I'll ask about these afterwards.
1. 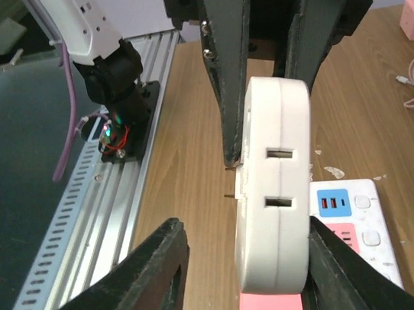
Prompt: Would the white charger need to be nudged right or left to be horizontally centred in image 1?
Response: left

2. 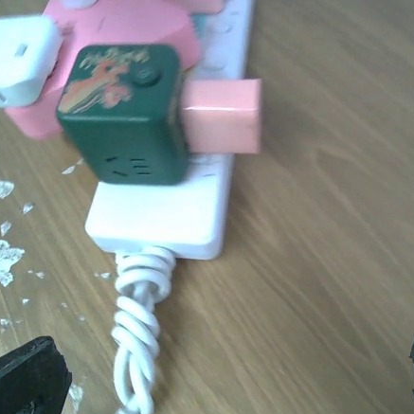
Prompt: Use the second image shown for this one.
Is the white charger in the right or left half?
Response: left

